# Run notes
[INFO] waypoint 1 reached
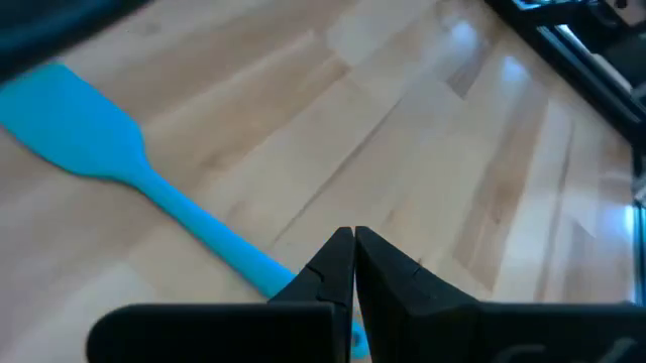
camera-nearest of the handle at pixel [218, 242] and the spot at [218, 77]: handle at pixel [218, 242]
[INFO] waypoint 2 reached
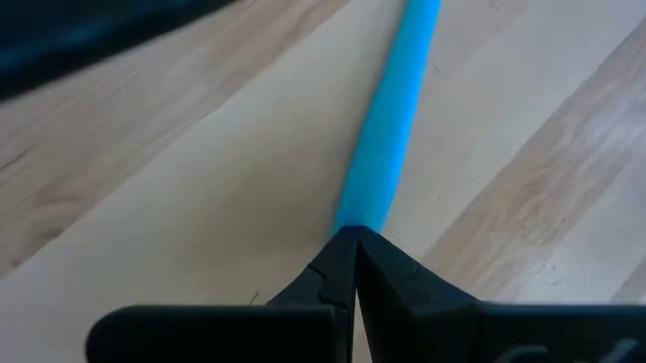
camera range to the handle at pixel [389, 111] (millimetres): 111
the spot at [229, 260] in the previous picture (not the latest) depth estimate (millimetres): 153
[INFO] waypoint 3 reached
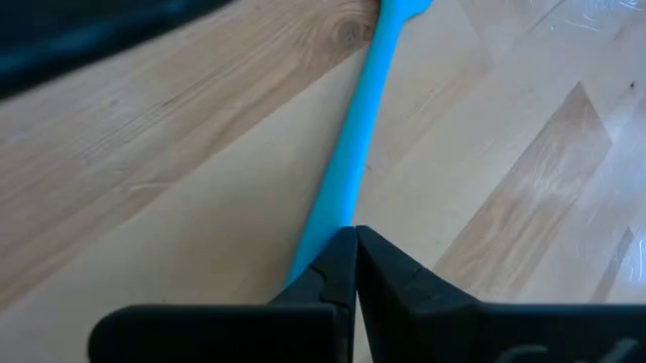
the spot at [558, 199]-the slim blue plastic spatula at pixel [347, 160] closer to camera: slim blue plastic spatula at pixel [347, 160]
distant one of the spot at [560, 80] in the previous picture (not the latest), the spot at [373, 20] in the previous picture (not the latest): spot at [560, 80] in the previous picture (not the latest)
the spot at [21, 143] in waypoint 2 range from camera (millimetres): 87
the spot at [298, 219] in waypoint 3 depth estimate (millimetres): 112
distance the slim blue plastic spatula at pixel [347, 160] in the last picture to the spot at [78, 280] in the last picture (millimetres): 87
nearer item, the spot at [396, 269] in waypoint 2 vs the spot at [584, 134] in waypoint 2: spot at [396, 269] in waypoint 2
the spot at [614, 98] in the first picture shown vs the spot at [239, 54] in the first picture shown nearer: spot at [239, 54] in the first picture shown
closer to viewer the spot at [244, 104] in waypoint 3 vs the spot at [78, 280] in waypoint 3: spot at [78, 280] in waypoint 3
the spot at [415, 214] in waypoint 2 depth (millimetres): 122
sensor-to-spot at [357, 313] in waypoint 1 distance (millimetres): 167
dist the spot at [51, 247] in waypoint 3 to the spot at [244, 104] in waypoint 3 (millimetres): 66
